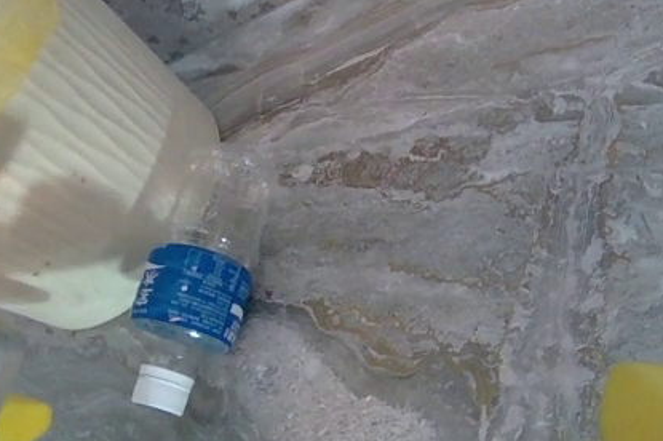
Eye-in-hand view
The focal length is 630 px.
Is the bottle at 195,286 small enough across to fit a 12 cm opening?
Yes
